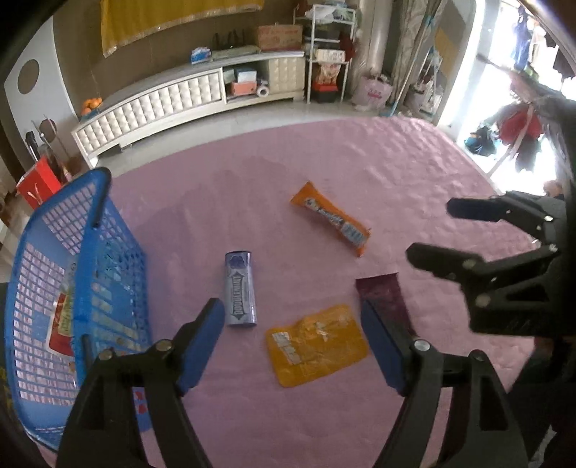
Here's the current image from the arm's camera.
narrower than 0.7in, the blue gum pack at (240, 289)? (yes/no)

no

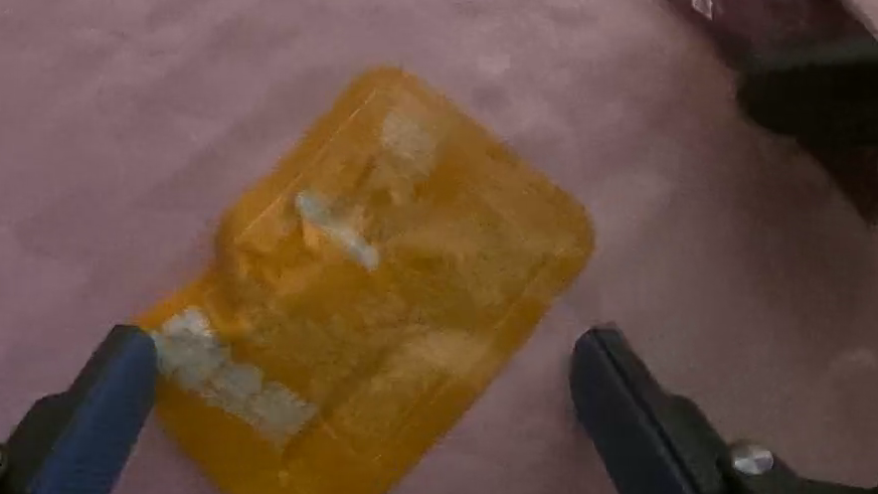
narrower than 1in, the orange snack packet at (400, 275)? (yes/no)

no

